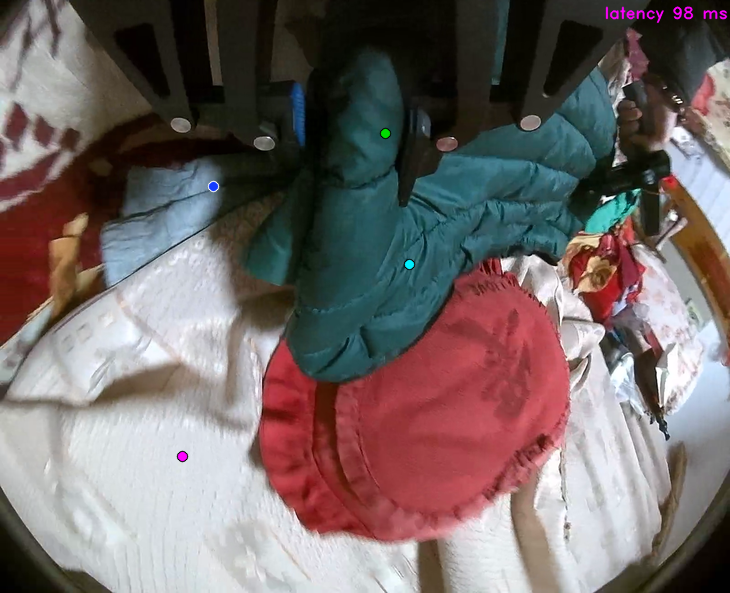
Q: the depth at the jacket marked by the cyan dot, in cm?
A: 16.4
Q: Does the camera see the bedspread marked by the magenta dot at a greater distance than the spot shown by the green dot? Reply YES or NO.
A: YES.
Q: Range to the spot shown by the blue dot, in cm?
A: 16.6
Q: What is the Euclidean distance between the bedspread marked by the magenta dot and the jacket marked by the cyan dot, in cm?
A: 22.5
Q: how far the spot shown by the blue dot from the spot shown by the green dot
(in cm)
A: 14.1
